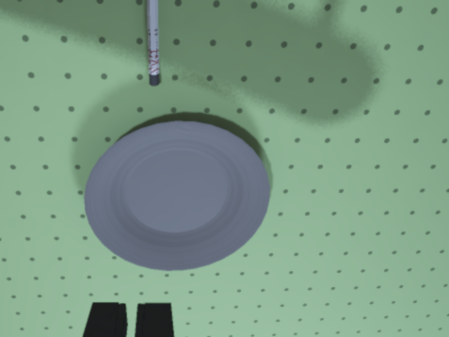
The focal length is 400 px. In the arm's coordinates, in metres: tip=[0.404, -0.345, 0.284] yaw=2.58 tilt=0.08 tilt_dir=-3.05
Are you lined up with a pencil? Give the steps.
Pencil: at (152, 41)
Going straight down, the gripper lands at: (140, 46)
Gap right in the picture ≈ 0.011 m
Gap up in the picture ≈ 0.006 m
Picture right, in the arm's axes = (cos(yaw), sin(yaw)) = (cos(2.58), sin(2.58)) = (-0.846, 0.533)
Picture up, in the arm's axes = (-sin(yaw), cos(yaw)) = (-0.533, -0.846)
Move = gap right × picture right + gap up × picture up = 0.011 × (-0.846, 0.533) + 0.006 × (-0.533, -0.846) = (-0.013, 0.001) m
New position = tip + move = (0.404, -0.345) + (-0.013, 0.001) = (0.391, -0.344) m
Distance to move = √((-0.013)² + 0.001²) = 0.013 m
Lined up (within 0.02 m)? 0.013 < 0.02, so yes
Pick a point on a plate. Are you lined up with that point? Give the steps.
Plate: at (177, 196)
Going straight down, the gripper lands at: (140, 46)
Gap right in the picture ≈ 0.034 m
Gap up in the picture ≈ -0.154 m
Picture right, in the arm's axes = (cos(yaw), sin(yaw)) = (cos(2.58), sin(2.58)) = (-0.846, 0.533)
Picture up, in the arm's axes = (-sin(yaw), cos(yaw)) = (-0.533, -0.846)
Move = gap right × picture right + gap up × picture up = 0.034 × (-0.846, 0.533) + (-0.154) × (-0.533, -0.846) = (0.053, 0.148) m
New position = tip + move = (0.404, -0.345) + (0.053, 0.148) = (0.457, -0.197) m
Distance to move = √(0.053² + 0.148²) = 0.157 m
Lined up (within 0.02 m)? 0.157 ≥ 0.02, so no
